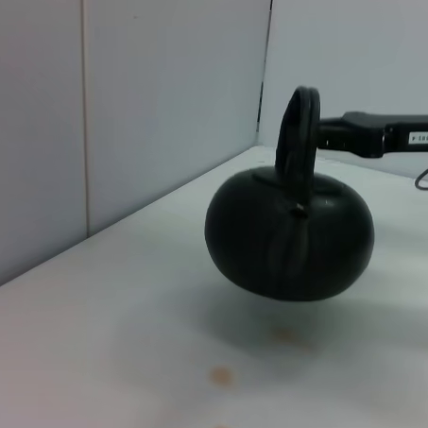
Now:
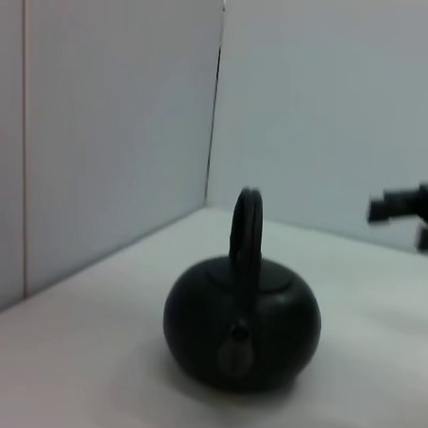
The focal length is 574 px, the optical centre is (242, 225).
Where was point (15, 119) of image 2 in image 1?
[74, 58]
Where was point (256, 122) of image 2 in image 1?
[310, 57]
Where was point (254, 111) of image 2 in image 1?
[308, 46]
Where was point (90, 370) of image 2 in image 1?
[154, 307]
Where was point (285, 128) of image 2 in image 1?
[341, 63]
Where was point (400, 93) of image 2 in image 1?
out of view
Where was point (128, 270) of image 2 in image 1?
[183, 210]
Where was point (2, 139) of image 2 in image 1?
[62, 78]
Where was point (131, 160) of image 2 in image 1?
[185, 99]
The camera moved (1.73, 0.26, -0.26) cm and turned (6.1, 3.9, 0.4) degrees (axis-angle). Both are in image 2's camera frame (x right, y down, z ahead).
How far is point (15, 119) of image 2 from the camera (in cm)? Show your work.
In image 1: (74, 58)
Lens distortion: small
Without the rotation = (74, 58) rotated by (-6.1, -3.9, -0.4) degrees = (34, 121)
Shift in x = 34 - 15 = 19 px
Pixels from centre = 34 - 242 = -208 px
Depth = (focal length * move right - pixels from centre * move ahead) / shift = (574 * 1.73 - (-208) * (-0.26)) / 19 = (993.02 - 54.08) / 19 = 938.94 / 19 = 49.4 cm
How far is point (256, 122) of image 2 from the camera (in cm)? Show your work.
In image 1: (310, 57)
Lens distortion: small
Without the rotation = (310, 57) rotated by (-6.1, -3.9, -0.4) degrees = (268, 122)
Shift in x = 268 - 256 = 12 px
Pixels from centre = 268 - 242 = 26 px
Depth = (focal length * move right - pixels from centre * move ahead) / shift = (574 * 1.73 - 26 * (-0.26)) / 12 = (993.02 - (-6.76)) / 12 = 999.78 / 12 = 83.3 cm
